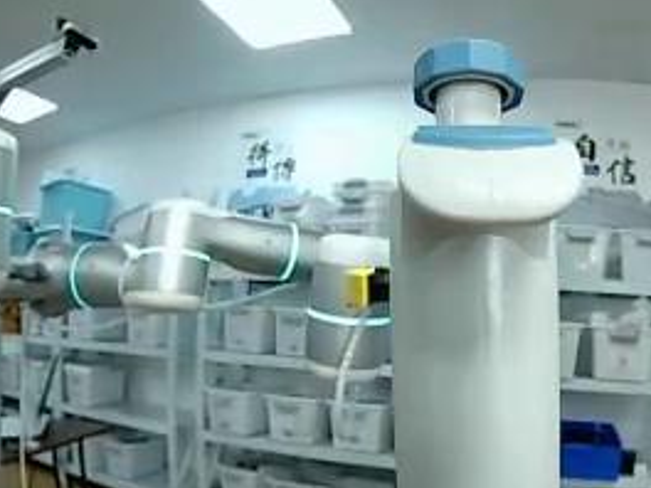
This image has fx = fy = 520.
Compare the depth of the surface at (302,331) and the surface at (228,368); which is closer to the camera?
The surface at (302,331).
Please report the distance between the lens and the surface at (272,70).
3.16 m.
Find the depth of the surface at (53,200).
3.55 m.
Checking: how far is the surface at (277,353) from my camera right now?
2.57 m.
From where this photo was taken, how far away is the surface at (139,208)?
3.49 m.
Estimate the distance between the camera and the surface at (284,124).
3.38 m.
